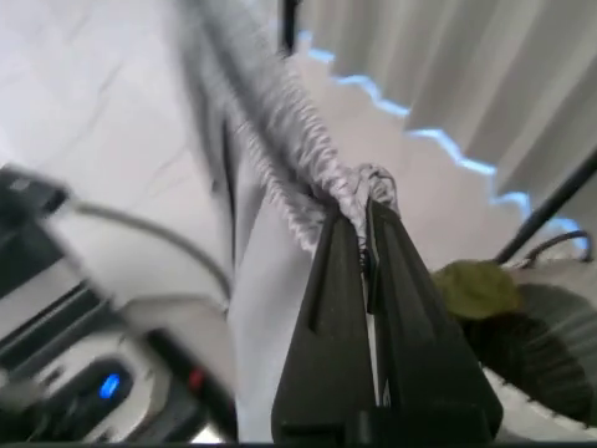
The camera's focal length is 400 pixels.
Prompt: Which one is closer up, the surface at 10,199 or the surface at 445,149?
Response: The surface at 10,199 sits closer.

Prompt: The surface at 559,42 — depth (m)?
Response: Its depth is about 1.04 m.

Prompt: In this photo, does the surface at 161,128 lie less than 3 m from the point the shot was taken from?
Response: yes

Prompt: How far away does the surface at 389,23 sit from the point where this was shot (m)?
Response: Depth: 1.44 m.

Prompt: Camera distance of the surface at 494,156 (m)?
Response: 1.40 m.

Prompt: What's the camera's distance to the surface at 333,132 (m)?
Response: Looks like 1.52 m.

